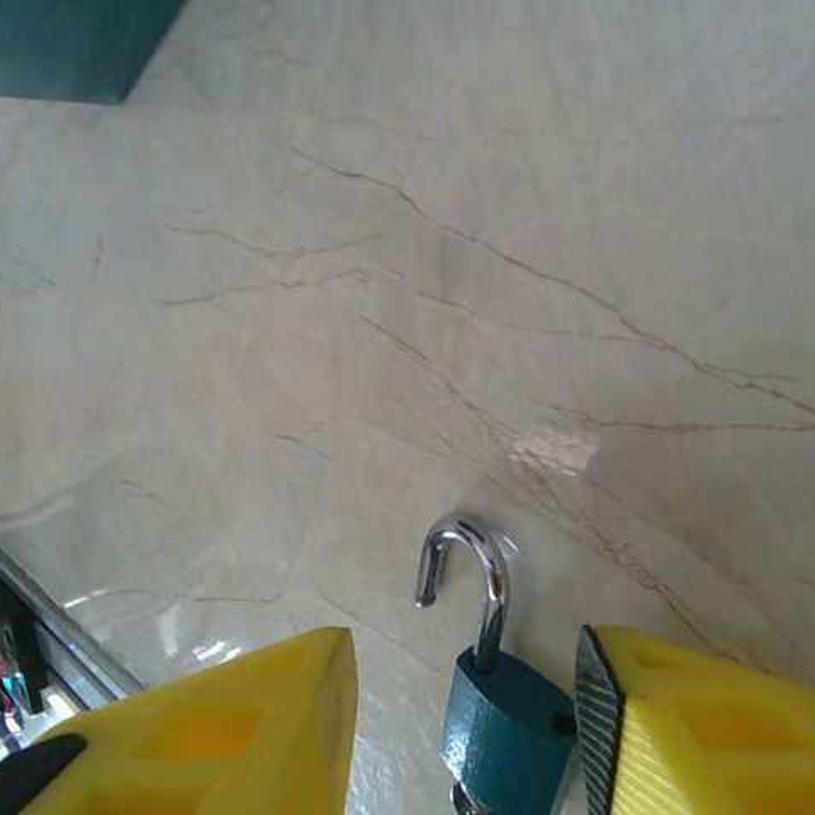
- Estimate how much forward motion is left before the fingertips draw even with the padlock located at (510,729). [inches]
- 0.3 in or so.
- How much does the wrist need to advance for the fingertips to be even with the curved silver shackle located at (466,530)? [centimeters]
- The curved silver shackle located at (466,530) is 2.8 cm ahead.
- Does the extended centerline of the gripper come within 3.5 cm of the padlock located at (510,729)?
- Yes
